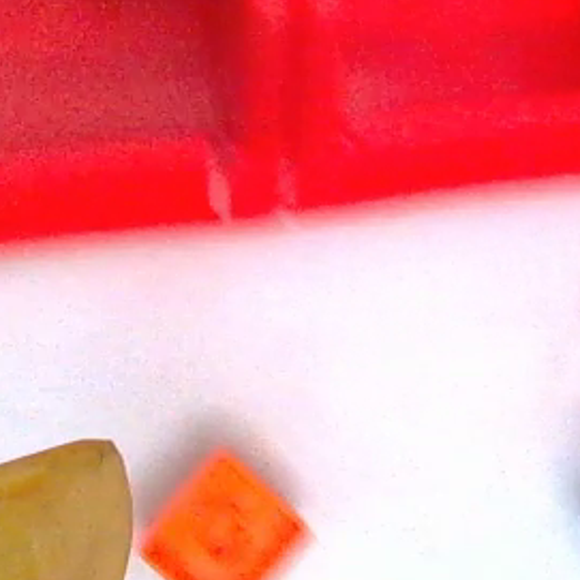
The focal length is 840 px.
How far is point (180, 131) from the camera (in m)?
0.23
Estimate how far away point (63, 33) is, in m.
0.23
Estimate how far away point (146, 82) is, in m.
0.23
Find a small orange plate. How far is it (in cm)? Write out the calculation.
Pixel: (221, 536)
Endpoints: (176, 495), (267, 577)
Size in the image = √((267 - 176)² + (577 - 495)²) = 122 px
True size ≈ 3.1 cm
Depth = focal length × true size / size in the image = 840 × 3.1 / 122 = 21.3 cm
